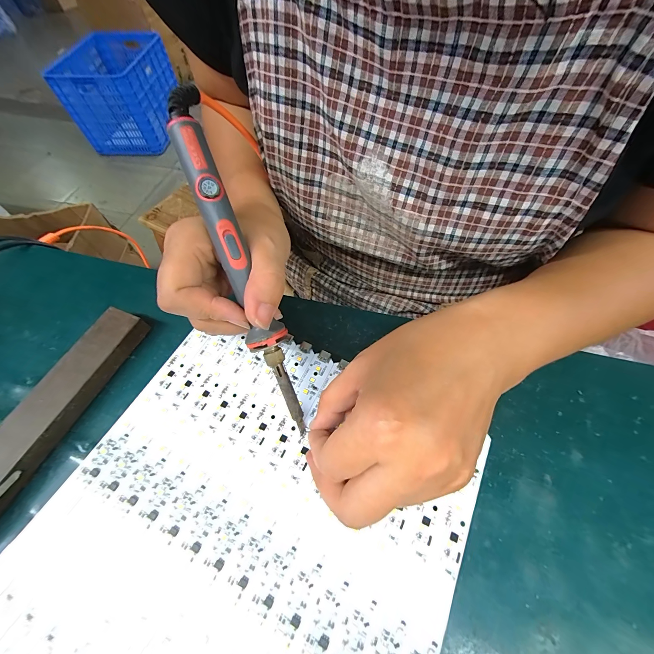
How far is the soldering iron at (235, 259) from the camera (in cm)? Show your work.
Opposite edges: (175, 87), (301, 433)
Real size across the line of sight ≈ 22.6 cm
Apparent size = sqrt((301 - 175)^2 + (433 - 87)^2) = 368 px
Focal length ≈ 280 px
Depth = focal length * real size / apparent size = 280 * 22.6 / 368 = 17.2 cm
